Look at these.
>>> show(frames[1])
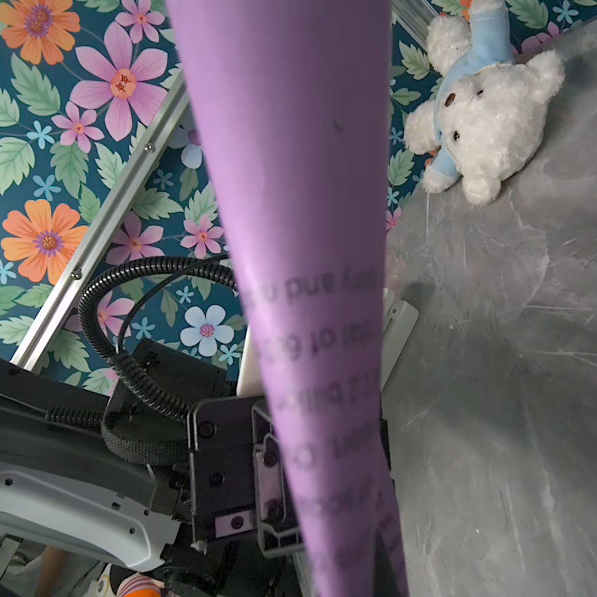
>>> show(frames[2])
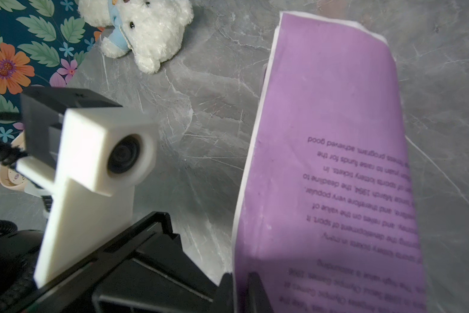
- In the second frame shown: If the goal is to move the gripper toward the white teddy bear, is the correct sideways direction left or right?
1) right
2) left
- 2
